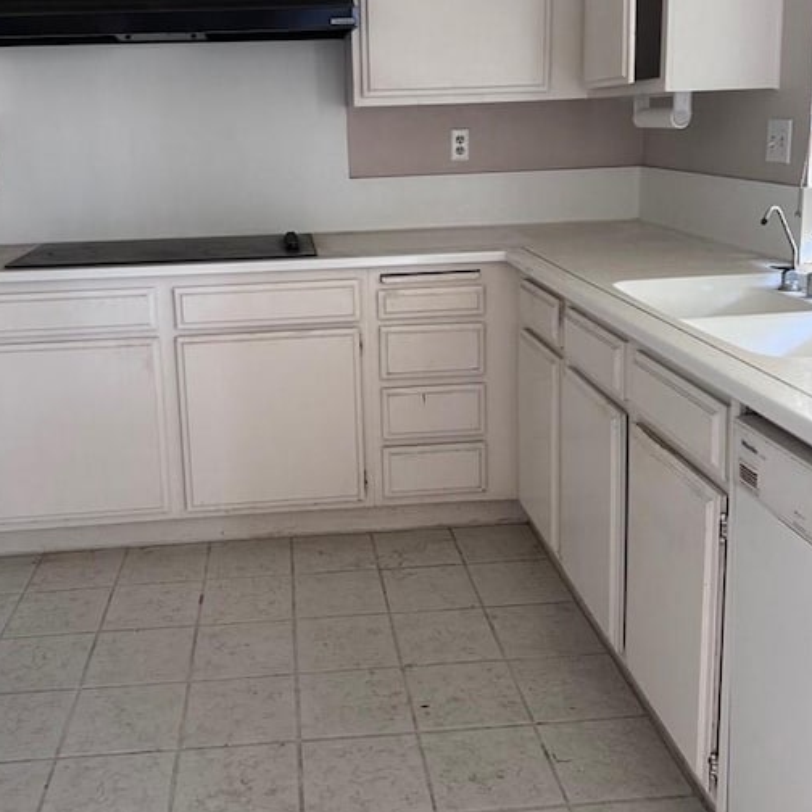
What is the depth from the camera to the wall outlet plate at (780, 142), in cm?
241.6
